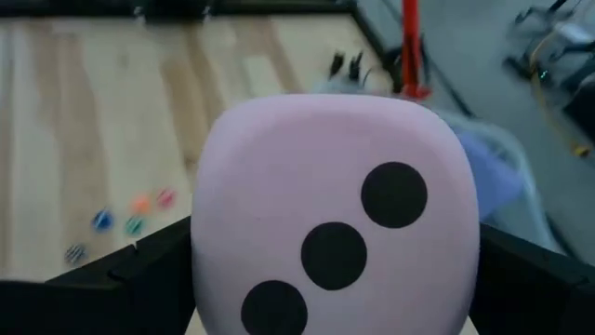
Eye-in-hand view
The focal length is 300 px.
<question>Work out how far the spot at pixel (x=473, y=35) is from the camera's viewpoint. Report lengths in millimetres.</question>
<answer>2549 millimetres</answer>
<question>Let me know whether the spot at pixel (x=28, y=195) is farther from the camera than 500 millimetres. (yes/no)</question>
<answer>no</answer>
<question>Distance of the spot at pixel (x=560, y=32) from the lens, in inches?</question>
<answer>103.2 inches</answer>
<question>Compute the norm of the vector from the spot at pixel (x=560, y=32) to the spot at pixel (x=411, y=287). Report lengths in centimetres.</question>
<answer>361.8 centimetres</answer>
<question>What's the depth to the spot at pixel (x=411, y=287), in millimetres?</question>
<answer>78 millimetres</answer>
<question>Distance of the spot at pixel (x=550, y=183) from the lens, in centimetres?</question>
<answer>187.4 centimetres</answer>
